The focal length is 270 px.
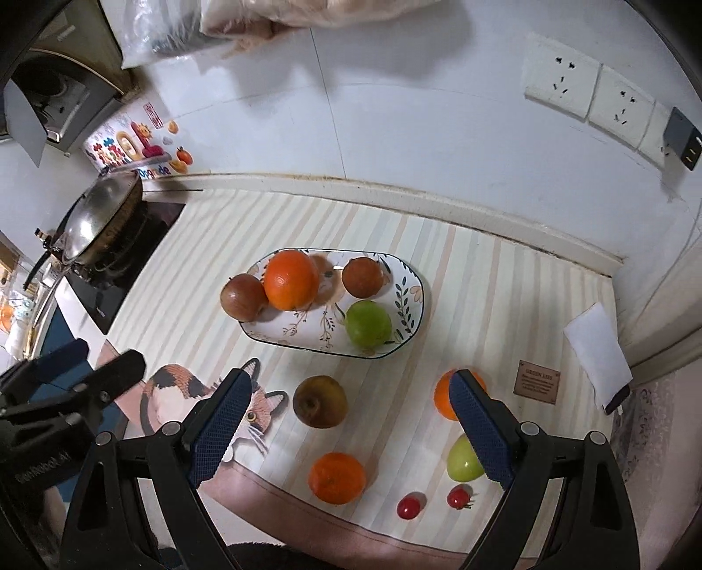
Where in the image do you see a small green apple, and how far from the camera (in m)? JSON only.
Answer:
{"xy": [461, 458], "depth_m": 0.240}

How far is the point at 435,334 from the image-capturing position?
35.4cm

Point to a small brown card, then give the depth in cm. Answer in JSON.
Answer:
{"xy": [539, 382], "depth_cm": 29.4}

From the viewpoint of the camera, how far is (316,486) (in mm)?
245

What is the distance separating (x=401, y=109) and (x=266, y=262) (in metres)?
0.31

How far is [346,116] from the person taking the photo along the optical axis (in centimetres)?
34.0

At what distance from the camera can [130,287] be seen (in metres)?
0.50

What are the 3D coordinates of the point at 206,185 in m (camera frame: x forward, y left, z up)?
(0.602, 0.377, 0.298)

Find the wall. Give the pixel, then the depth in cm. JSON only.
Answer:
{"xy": [395, 132], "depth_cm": 33.8}

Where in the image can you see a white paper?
(599, 351)

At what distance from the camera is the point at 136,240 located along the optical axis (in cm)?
51.7

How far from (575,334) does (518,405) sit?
0.15 meters

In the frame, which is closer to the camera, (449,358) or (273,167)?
(449,358)

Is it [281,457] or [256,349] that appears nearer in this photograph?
[281,457]

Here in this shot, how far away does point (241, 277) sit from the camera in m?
0.35

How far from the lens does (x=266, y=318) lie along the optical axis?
39.4 cm

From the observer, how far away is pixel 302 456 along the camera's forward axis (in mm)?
301

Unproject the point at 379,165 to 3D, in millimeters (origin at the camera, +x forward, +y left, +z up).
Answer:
(408, -50, 219)

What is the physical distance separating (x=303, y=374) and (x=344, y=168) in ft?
1.14

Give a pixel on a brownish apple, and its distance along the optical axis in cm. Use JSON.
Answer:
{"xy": [320, 401], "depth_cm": 28.0}

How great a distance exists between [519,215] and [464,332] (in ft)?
0.73

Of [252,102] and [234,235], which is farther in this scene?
[234,235]

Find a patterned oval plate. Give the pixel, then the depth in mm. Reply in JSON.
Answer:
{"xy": [410, 287], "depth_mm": 369}
